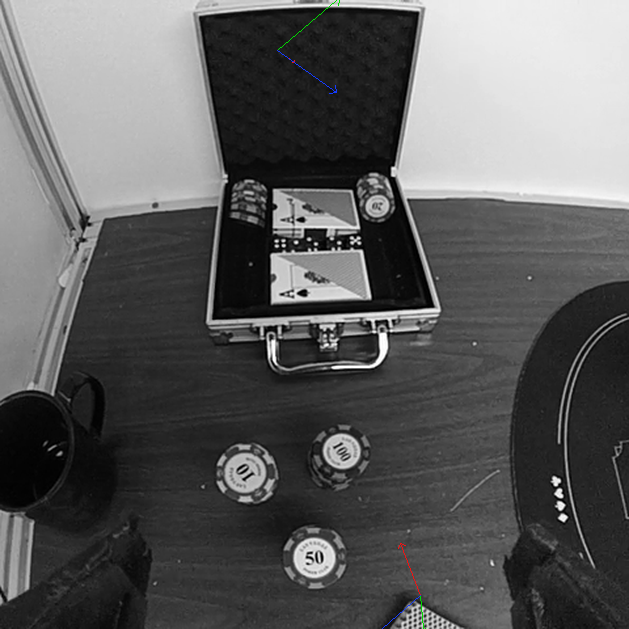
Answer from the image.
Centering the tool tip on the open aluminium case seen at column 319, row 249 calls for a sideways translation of 0.3 inches left.
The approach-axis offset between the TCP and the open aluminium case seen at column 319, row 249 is 14.5 inches.
